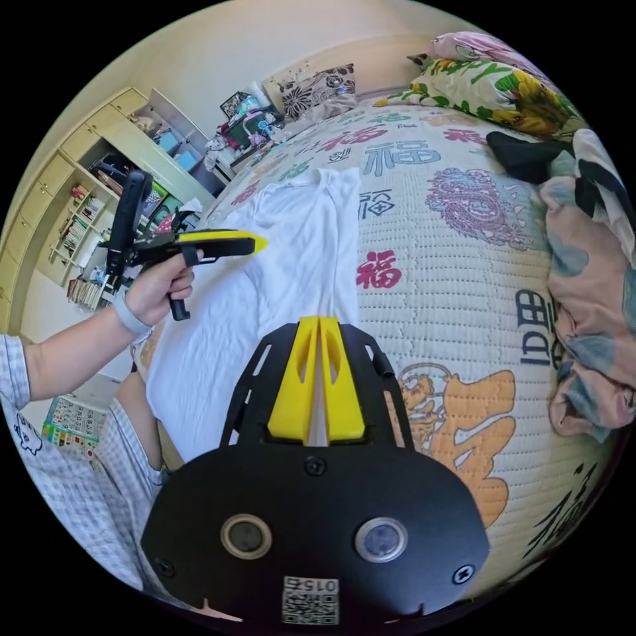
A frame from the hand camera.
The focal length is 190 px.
- Which of the spot at pixel (181,215) or the spot at pixel (382,226) is the shorter distance from the camera?
- I'd say the spot at pixel (382,226).
- does the camera sit more than 8.9 centimetres from the spot at pixel (470,273)
Answer yes or no.
- Yes.
- what is distance of the spot at pixel (369,158) to the camera
In centimetres, please.
- The spot at pixel (369,158) sits about 24.6 centimetres away.
- Can you estimate how far the spot at pixel (470,273) is from the spot at pixel (211,303) in centimetres?
- About 33.6 centimetres apart.
- I need to know which of the spot at pixel (211,303) and the spot at pixel (462,242) is farther from the camera.
- The spot at pixel (211,303), by depth.
